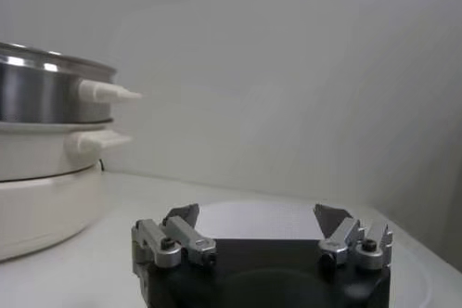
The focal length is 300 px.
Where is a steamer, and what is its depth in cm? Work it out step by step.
Location: (19, 165)
Endpoints: (42, 50), (42, 249)
Size in pixels = 249 - 50 = 199 px
Real size ≈ 21.8 cm
Depth = focal length · real size / size in pixels = 300 · 21.8 / 199 = 32.9 cm
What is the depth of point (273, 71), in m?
0.704
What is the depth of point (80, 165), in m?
0.378
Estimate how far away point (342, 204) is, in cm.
73.1
